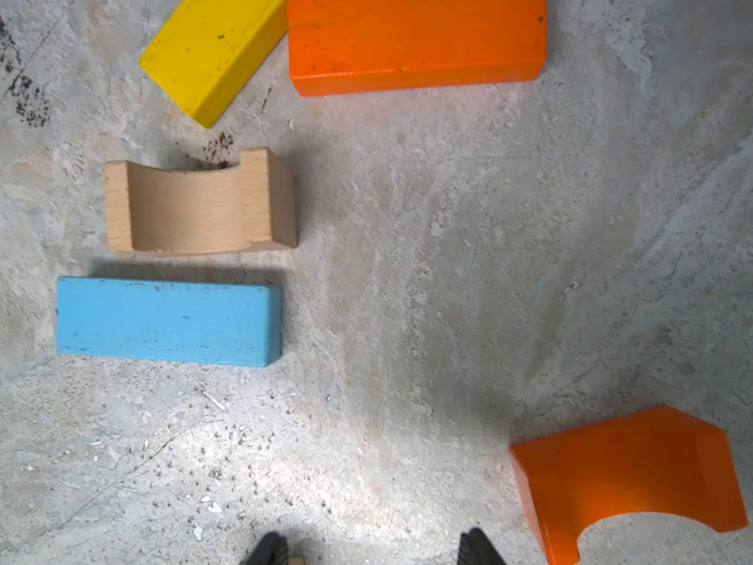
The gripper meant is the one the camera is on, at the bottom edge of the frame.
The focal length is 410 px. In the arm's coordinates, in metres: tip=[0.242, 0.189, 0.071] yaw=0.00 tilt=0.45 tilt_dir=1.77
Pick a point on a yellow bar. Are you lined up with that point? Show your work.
Yellow bar: pixel (226, 26)
Where the gripper would land: (377, 452)
Gap right in the picture ≈ -0.055 m
Gap up in the picture ≈ 0.150 m
Picture right, in the arm's axes = (cos(yaw), sin(yaw)) = (cos(0.00), sin(0.00)) = (1.000, 0.000)
Picture up, in the arm's axes = (-sin(yaw), cos(yaw)) = (0.000, 1.000)
Move = gap right * picture right + gap up * picture up = -0.055 * (1.000, 0.000) + 0.150 * (0.000, 1.000) = (-0.055, 0.150) m
Target = tip + move = (0.242, 0.189) + (-0.055, 0.150) = (0.187, 0.339) m
Length of the move = sqrt((-0.055)^2 + 0.150^2) = 0.160 m
Lined up (within 0.02 m)? 0.160 >= 0.02, so no
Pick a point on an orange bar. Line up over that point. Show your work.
Orange bar: pixel (456, 31)
Where the gripper would land: (377, 452)
Gap right in the picture ≈ 0.028 m
Gap up in the picture ≈ 0.143 m
Picture right, in the arm's axes = (cos(yaw), sin(yaw)) = (cos(0.00), sin(0.00)) = (1.000, 0.000)
Picture up, in the arm's axes = (-sin(yaw), cos(yaw)) = (0.000, 1.000)
Move = gap right * picture right + gap up * picture up = 0.028 * (1.000, 0.000) + 0.143 * (0.000, 1.000) = (0.028, 0.143) m
Target = tip + move = (0.242, 0.189) + (0.028, 0.143) = (0.270, 0.332) m
Length of the move = sqrt(0.028^2 + 0.143^2) = 0.146 m
Lined up to begin with (within 0.02 m)? 0.146 >= 0.02, so no
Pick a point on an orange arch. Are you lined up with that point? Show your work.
Orange arch: pixel (650, 461)
Where the gripper would land: (377, 452)
Gap right in the picture ≈ 0.094 m
Gap up in the picture ≈ 0.006 m (measured parallel to the ground, though from here the point appears below the landing spot)
Picture right, in the arm's axes = (cos(yaw), sin(yaw)) = (cos(0.00), sin(0.00)) = (1.000, 0.000)
Picture up, in the arm's axes = (-sin(yaw), cos(yaw)) = (0.000, 1.000)
Move = gap right * picture right + gap up * picture up = 0.094 * (1.000, 0.000) + 0.006 * (0.000, 1.000) = (0.094, 0.006) m
Target = tip + move = (0.242, 0.189) + (0.094, 0.006) = (0.336, 0.195) m
Length of the move = sqrt(0.094^2 + 0.006^2) = 0.094 m
Lined up (within 0.02 m)? 0.094 >= 0.02, so no
